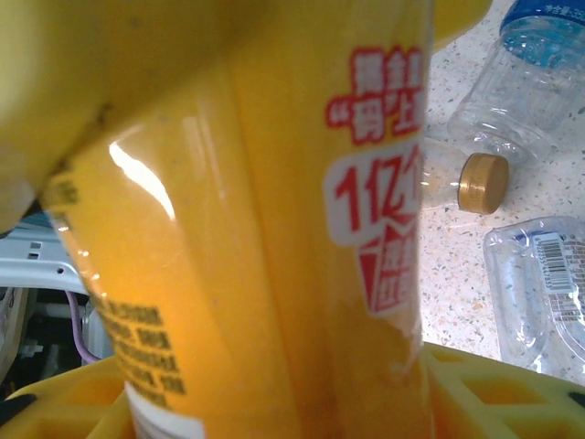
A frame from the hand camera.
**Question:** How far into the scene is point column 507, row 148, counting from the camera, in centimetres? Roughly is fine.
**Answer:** Approximately 26 centimetres.

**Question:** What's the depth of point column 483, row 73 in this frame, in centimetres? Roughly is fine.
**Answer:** Approximately 29 centimetres.

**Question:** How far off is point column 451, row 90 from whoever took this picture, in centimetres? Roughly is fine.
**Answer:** Close to 30 centimetres.

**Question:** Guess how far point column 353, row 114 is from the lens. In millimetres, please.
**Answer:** Somewhere near 50 millimetres.

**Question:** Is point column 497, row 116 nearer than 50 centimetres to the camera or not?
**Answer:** Yes.

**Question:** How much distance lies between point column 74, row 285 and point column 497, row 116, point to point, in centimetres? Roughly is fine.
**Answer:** Roughly 39 centimetres.

